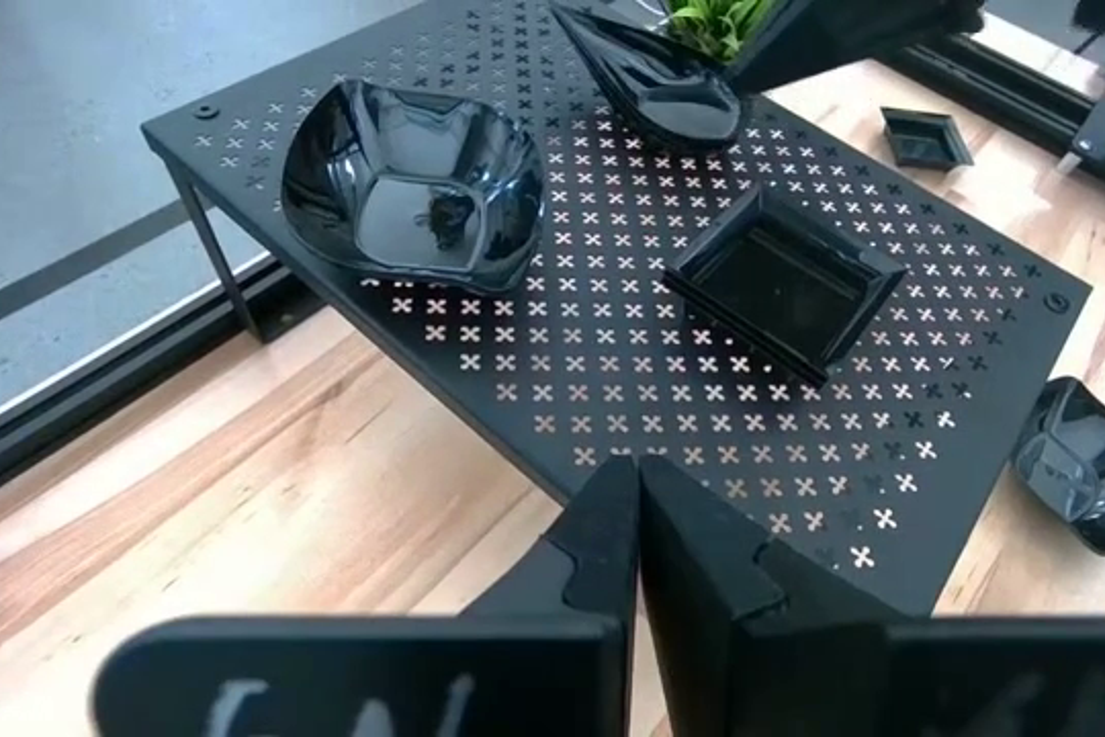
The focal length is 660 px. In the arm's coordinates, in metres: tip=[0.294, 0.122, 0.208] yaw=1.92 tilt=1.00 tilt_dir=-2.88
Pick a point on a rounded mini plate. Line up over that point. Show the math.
Rounded mini plate: pixel (414, 166)
Going straight down, the gripper lands at: (578, 630)
Offset right in the picture ≈ -0.065 m
Offset up in the picture ≈ 0.160 m
Picture right, in the arm's axes = (cos(yaw), sin(yaw)) = (cos(1.92), sin(1.92)) = (-0.342, 0.940)
Picture up, in the arm's axes = (-sin(yaw), cos(yaw)) = (-0.940, -0.342)
Move = offset right × picture right + offset up × picture up = -0.065 × (-0.342, 0.940) + 0.160 × (-0.940, -0.342) = (-0.128, -0.116) m
Goal = tip + move = (0.294, 0.122) + (-0.128, -0.116) = (0.166, 0.006) m
Distance to move = √((-0.128)² + (-0.116)²) = 0.173 m
Lined up already (within 0.02 m)? 0.173 ≥ 0.02, so no
